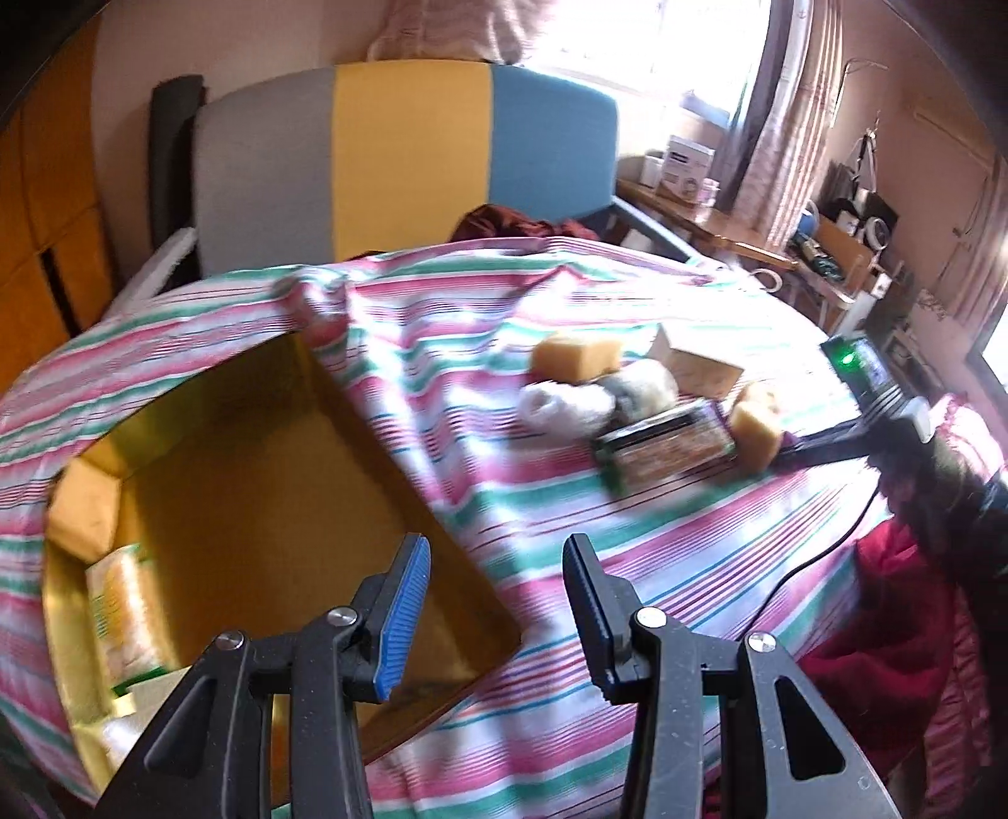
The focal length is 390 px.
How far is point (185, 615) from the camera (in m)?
0.165
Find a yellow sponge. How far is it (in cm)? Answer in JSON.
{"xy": [568, 360], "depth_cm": 30.5}
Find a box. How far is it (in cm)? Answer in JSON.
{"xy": [687, 160], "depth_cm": 88.2}
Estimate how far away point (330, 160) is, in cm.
65.3
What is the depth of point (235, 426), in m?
0.261
